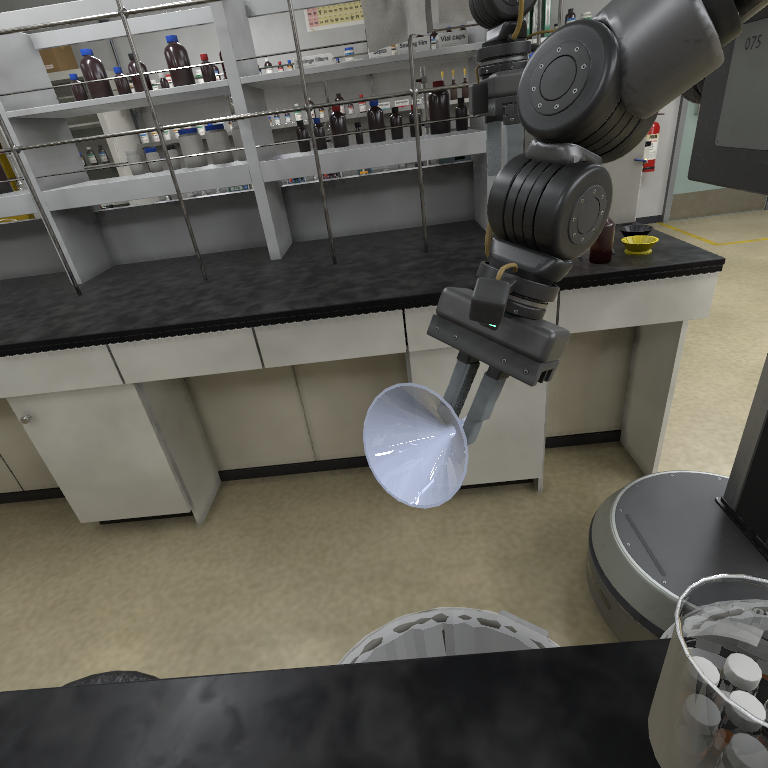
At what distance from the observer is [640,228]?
1.429 meters

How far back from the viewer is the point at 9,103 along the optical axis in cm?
153.2

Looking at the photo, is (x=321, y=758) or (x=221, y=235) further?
(x=221, y=235)

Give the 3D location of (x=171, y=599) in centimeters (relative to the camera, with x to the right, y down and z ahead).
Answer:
(-65.7, 66.6, 146.3)

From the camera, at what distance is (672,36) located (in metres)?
0.288

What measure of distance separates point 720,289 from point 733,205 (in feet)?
7.148

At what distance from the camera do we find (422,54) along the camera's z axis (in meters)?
1.445

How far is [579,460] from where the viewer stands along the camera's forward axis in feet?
5.856

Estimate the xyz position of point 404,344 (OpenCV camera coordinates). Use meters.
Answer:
(0.057, -0.109, 1.308)

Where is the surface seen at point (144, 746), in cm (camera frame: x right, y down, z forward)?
(-19.1, 28.9, 37.7)

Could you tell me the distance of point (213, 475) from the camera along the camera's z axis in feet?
6.127

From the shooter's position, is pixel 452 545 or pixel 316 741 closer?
pixel 316 741

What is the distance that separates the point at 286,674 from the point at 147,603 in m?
1.301

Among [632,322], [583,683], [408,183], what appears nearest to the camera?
[583,683]

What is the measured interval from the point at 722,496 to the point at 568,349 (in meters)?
0.651

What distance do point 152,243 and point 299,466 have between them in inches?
43.78

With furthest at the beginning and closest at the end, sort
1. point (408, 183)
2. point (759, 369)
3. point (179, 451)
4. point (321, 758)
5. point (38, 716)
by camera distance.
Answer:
1. point (759, 369)
2. point (408, 183)
3. point (179, 451)
4. point (38, 716)
5. point (321, 758)

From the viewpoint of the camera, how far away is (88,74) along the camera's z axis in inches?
64.83

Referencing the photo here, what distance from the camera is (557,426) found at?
5.987 ft

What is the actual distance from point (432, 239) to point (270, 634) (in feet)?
4.551

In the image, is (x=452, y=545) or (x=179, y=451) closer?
(x=452, y=545)

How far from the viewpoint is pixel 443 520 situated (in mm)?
1608

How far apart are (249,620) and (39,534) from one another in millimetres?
1018
